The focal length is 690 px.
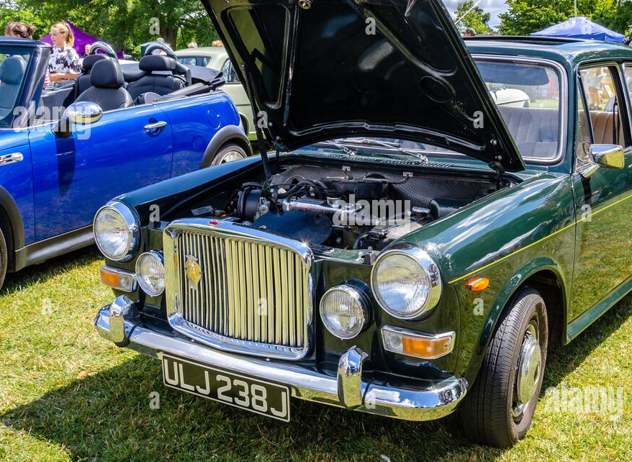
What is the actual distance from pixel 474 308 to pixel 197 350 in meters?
1.20

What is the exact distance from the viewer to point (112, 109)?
237 inches

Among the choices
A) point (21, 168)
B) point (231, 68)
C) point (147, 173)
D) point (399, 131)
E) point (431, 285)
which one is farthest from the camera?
point (231, 68)

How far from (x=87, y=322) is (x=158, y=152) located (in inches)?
77.9

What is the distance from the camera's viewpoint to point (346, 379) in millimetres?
2608

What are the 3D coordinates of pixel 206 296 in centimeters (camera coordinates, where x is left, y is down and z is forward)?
(48, 29, 313)

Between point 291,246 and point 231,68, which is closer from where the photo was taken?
point 291,246

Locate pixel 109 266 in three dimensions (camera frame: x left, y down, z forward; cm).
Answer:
(103, 18, 358)

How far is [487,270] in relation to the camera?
2.75 metres

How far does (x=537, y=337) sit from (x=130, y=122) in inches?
157

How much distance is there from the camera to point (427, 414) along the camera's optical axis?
254 centimetres

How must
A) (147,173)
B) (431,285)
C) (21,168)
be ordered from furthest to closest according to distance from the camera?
1. (147,173)
2. (21,168)
3. (431,285)

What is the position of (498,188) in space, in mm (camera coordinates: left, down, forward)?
(-924, -214, 3465)

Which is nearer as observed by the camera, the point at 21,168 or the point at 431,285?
the point at 431,285

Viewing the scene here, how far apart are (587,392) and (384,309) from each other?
1.63 m

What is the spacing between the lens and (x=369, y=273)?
2.71 metres

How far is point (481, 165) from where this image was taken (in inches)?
142

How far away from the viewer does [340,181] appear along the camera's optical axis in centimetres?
382

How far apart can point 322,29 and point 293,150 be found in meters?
0.91

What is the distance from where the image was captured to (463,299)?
2.65 meters

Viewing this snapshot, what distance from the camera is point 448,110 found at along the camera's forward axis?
347 centimetres

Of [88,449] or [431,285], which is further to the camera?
[88,449]

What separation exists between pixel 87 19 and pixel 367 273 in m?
21.7
